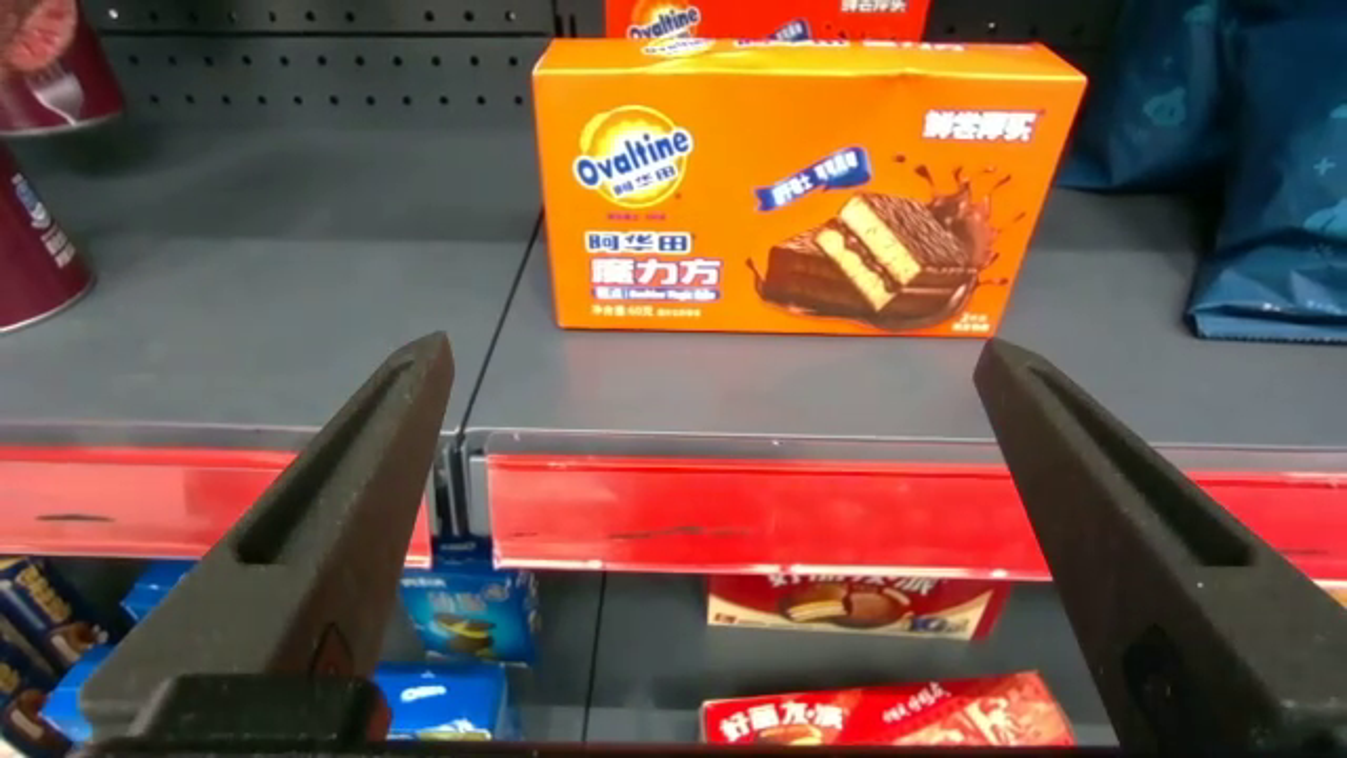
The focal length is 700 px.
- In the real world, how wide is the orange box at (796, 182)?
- 4.1 in
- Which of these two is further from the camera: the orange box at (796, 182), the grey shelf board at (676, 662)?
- The grey shelf board
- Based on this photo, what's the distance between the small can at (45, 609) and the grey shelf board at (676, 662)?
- 19.8 in
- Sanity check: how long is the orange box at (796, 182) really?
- 6.9 in
